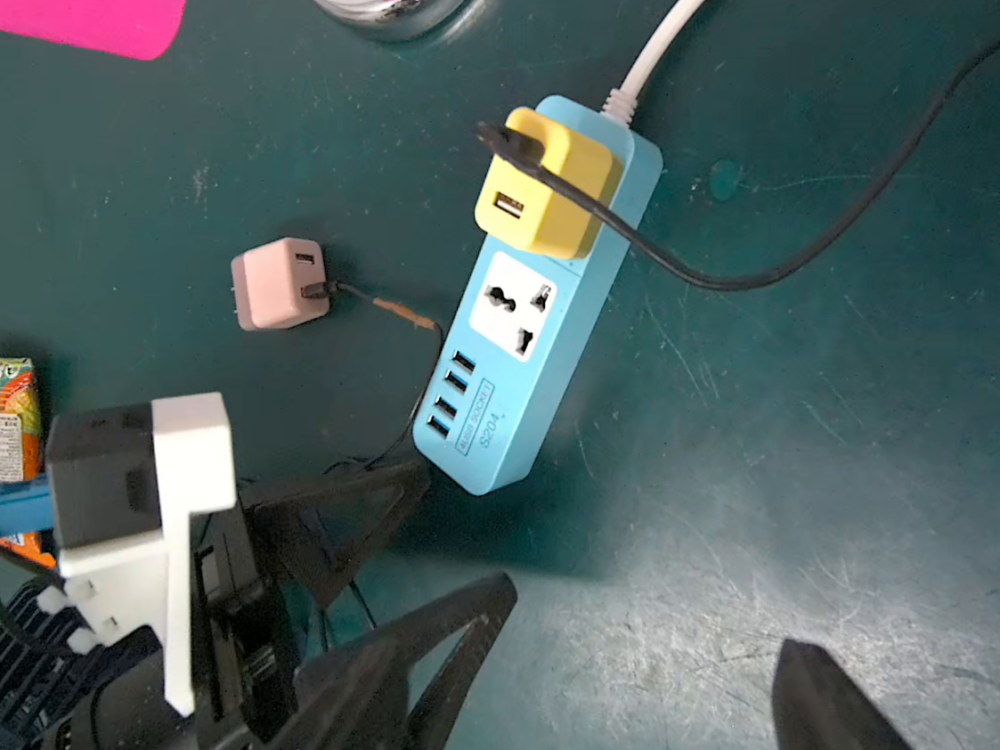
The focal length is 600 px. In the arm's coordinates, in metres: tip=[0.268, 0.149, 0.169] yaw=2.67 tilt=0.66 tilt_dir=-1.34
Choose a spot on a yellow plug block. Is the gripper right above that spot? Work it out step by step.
Yellow plug block: pixel (524, 213)
Going straight down, the gripper lands at: (757, 488)
Error right in the image ≈ -0.067 m
Error up in the image ≈ 0.096 m
Image right, in the arm's axes = (cos(yaw), sin(yaw)) = (cos(2.67), sin(2.67)) = (-0.891, 0.454)
Image up, in the arm's axes = (-sin(yaw), cos(yaw)) = (-0.454, -0.891)
Move = error right · image right + error up · image up = -0.067 · (-0.891, 0.454) + 0.096 · (-0.454, -0.891) = (0.016, -0.116) m
Target = tip + move = (0.268, 0.149) + (0.016, -0.116) = (0.284, 0.033) m
Length of the move = √(0.016² + (-0.116)²) = 0.117 m
Lined up (within 0.02 m)? 0.117 ≥ 0.02, so no
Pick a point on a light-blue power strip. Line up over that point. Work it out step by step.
Light-blue power strip: pixel (494, 395)
Going straight down, the gripper lands at: (757, 488)
Error right in the image ≈ -0.104 m
Error up in the image ≈ 0.033 m
Image right, in the arm's axes = (cos(yaw), sin(yaw)) = (cos(2.67), sin(2.67)) = (-0.891, 0.454)
Image up, in the arm's axes = (-sin(yaw), cos(yaw)) = (-0.454, -0.891)
Move = error right · image right + error up · image up = -0.104 · (-0.891, 0.454) + 0.033 · (-0.454, -0.891) = (0.078, -0.077) m
Target = tip + move = (0.268, 0.149) + (0.078, -0.077) = (0.346, 0.072) m
Length of the move = √(0.078² + (-0.077)²) = 0.110 m
Lined up before the move (within 0.02 m)? 0.110 ≥ 0.02, so no
